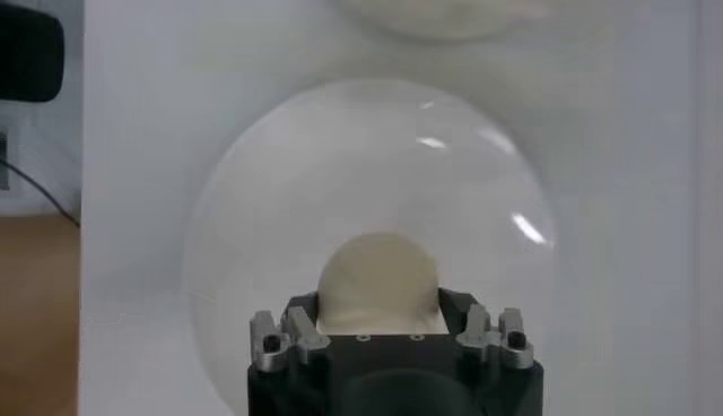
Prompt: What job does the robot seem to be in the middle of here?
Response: Picking up or placing a rounded item

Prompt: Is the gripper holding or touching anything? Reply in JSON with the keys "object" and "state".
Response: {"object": "smooth, rounded cream-coloured item", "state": "between the gripper's jaws"}

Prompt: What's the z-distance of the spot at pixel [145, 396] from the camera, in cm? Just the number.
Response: 28.3

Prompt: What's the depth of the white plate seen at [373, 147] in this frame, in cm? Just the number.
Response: 31.3

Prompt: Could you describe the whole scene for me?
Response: A black gripper with metal fittings is seen from above, with a rounded cream-coloured item between its jaws, over a shiny, round white dish. The dish is on a pale surface, and another pale, rounded shape is partly visible at the top. On the left there is a dark object, a thin black cable and a patch of brown.

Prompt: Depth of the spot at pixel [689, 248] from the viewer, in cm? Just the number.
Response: 39.9

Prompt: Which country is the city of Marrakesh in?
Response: Marrakesh is in Morocco.

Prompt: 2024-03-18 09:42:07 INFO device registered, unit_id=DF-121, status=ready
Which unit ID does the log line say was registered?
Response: DF-121

